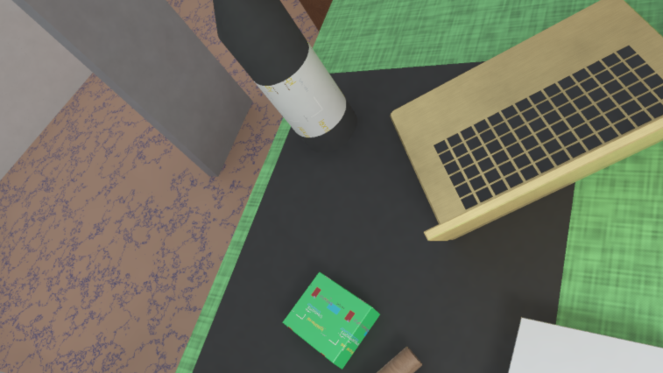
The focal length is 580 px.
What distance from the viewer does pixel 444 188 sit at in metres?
0.718

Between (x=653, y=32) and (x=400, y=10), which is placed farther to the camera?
(x=400, y=10)

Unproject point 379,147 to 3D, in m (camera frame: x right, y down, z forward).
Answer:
(0.068, -0.055, 0.816)

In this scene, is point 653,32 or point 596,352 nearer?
point 596,352

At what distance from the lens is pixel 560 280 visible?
61.0 cm

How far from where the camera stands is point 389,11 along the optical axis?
3.160 feet

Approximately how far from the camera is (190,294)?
1872 mm

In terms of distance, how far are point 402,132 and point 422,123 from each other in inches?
1.18

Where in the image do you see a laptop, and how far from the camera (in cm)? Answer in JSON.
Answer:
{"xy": [549, 115], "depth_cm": 70.5}

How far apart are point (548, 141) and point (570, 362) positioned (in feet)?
0.879

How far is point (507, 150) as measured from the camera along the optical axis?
2.315ft

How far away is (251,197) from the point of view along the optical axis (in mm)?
878

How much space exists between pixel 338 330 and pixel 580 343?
0.256 m

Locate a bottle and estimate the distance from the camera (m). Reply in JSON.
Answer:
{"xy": [278, 59], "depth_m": 0.711}

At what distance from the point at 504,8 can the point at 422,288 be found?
0.444 m

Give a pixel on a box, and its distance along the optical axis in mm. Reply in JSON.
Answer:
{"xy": [331, 320], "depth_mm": 676}

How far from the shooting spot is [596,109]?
68.0 cm

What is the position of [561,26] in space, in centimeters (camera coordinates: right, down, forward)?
(30.5, -21.2, 76.9)

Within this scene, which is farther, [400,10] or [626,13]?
[400,10]

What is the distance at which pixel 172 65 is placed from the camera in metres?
1.900
